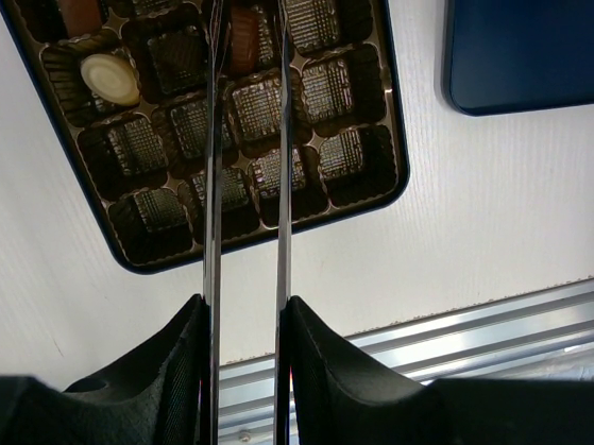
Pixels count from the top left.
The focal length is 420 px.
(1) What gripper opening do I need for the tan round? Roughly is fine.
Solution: That'd be about 30 mm.
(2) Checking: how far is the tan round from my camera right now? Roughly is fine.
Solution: 244 mm from the camera.
